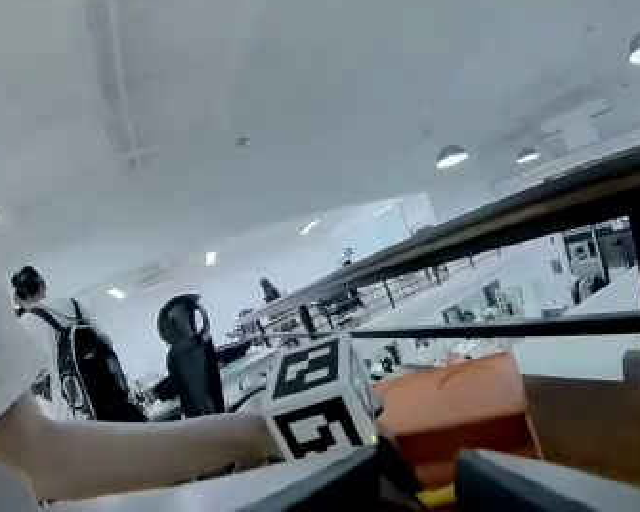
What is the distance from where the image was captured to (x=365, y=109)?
4086 mm

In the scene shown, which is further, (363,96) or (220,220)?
(220,220)

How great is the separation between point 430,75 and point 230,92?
8.204ft

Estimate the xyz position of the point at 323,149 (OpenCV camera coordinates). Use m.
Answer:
(0.010, -1.677, 4.707)

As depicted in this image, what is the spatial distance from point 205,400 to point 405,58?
392.6 cm

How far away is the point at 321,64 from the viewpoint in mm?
3196

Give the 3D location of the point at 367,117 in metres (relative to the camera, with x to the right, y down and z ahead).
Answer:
(0.610, -2.083, 4.253)

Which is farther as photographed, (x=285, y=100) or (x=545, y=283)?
(x=545, y=283)

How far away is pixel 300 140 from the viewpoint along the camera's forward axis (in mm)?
4408

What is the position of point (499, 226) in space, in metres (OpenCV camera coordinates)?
(0.266, -0.055, 0.386)

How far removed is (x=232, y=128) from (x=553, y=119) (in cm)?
547.3

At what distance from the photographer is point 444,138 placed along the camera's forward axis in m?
5.108

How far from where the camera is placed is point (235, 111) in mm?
3586

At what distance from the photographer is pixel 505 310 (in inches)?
253.87

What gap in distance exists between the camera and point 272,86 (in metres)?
3.372

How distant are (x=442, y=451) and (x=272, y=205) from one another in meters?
5.151

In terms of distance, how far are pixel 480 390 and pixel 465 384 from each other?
0.033 meters

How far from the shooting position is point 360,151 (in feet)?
16.253

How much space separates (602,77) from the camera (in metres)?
3.255

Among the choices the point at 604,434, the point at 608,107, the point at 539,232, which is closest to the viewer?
the point at 604,434

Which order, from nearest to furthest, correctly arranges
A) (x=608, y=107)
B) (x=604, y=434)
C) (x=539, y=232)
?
(x=604, y=434), (x=539, y=232), (x=608, y=107)

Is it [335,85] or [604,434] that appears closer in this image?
[604,434]

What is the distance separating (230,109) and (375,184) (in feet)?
10.034
